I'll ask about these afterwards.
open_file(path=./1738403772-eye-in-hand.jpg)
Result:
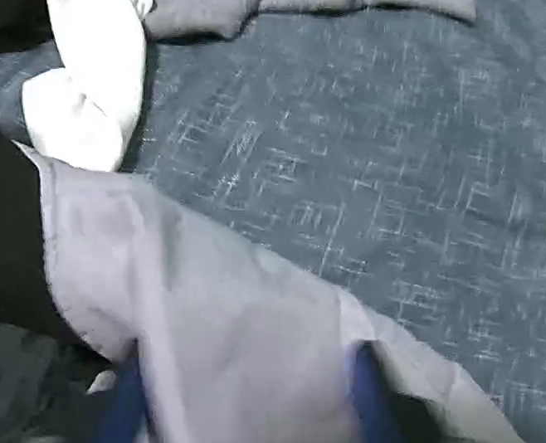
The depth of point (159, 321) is 11 cm.
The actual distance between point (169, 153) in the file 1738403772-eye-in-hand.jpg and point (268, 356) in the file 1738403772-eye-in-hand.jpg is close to 14 cm.
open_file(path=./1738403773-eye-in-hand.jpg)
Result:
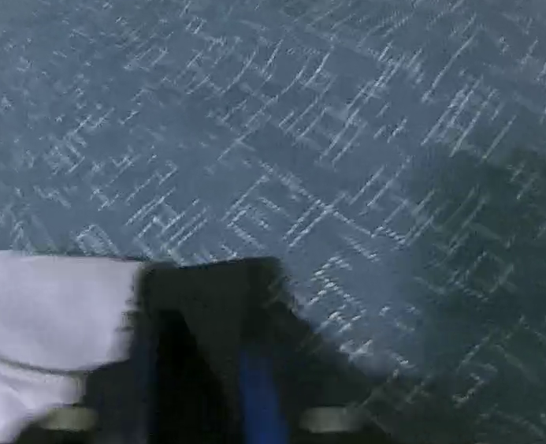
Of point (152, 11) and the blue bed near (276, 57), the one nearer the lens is the blue bed near (276, 57).
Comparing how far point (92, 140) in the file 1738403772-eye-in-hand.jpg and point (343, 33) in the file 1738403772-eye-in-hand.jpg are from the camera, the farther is point (343, 33) in the file 1738403772-eye-in-hand.jpg.
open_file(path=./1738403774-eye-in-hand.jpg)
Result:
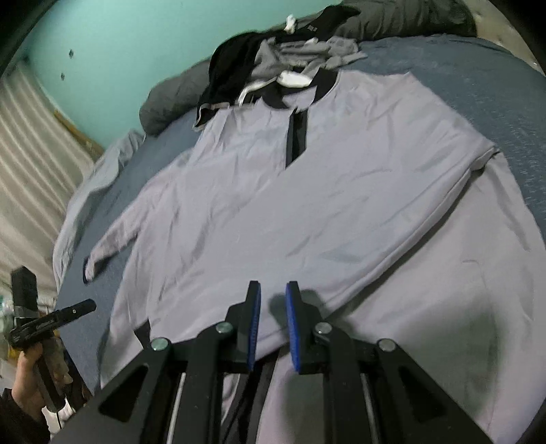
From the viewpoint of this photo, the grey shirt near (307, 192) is 20 cm away.
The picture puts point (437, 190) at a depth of 13 cm.
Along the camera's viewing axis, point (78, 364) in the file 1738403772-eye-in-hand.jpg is 17 cm out.
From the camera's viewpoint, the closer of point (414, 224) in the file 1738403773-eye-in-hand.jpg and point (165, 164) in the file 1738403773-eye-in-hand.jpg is point (414, 224) in the file 1738403773-eye-in-hand.jpg.
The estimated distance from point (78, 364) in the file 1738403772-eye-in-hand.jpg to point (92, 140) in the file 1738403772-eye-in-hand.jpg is 11 cm.
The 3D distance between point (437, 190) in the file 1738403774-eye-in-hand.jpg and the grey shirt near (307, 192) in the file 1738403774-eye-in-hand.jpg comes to 12 cm.
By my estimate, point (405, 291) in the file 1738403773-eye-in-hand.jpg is 14 cm from the camera.
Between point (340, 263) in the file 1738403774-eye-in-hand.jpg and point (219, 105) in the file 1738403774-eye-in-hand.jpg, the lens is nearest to point (340, 263) in the file 1738403774-eye-in-hand.jpg.
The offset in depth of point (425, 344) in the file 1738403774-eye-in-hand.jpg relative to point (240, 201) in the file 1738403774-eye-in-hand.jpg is -16 cm.
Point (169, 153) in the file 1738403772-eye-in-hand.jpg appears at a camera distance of 24 cm.
